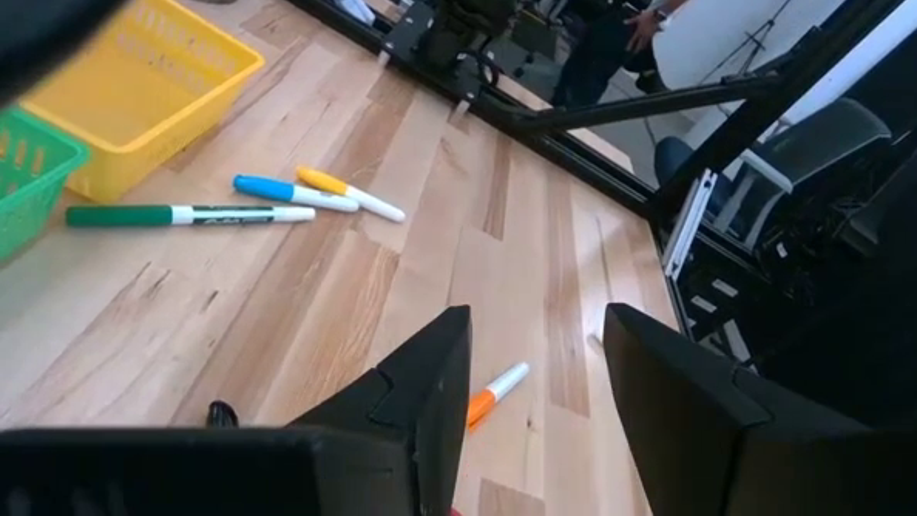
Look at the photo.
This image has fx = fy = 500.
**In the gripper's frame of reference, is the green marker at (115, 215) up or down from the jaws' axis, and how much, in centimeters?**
The TCP, moving up or down in the tool frame to center on the green marker at (115, 215), needs to go 2.3 cm down.

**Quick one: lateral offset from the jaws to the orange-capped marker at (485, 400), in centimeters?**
Should be 1.9 cm to the left.

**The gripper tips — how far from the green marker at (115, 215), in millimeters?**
Estimated at 274 mm.

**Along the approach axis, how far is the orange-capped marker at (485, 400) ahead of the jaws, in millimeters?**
174 mm more.

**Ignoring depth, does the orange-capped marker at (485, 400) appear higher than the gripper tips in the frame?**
No.

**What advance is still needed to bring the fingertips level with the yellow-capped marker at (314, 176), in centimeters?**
Estimated 27.2 cm.

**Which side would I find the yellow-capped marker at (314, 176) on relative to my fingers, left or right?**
Left, judging by the image.

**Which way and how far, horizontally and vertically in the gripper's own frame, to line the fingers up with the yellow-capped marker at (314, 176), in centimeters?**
Go 14.9 cm to the left and 2.6 cm down.

